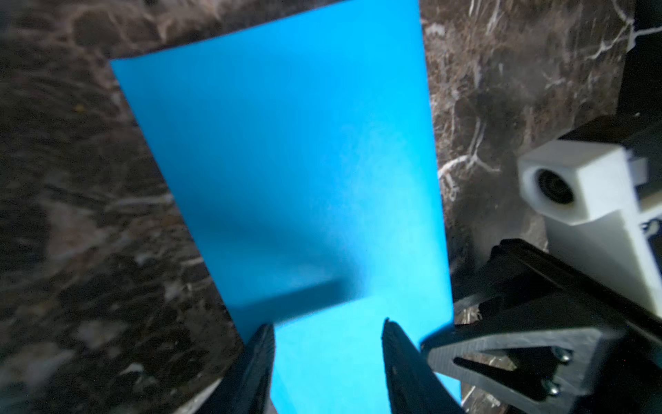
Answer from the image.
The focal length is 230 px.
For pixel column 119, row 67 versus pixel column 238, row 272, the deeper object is pixel column 238, row 272.
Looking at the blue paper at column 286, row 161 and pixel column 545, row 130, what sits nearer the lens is the blue paper at column 286, row 161.
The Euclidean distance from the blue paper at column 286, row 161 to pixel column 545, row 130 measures 0.27 m.
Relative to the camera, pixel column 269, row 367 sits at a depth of 0.09 m.
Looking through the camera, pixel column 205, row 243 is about 0.08 m away.
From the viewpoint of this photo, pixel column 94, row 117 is 0.06 m away.
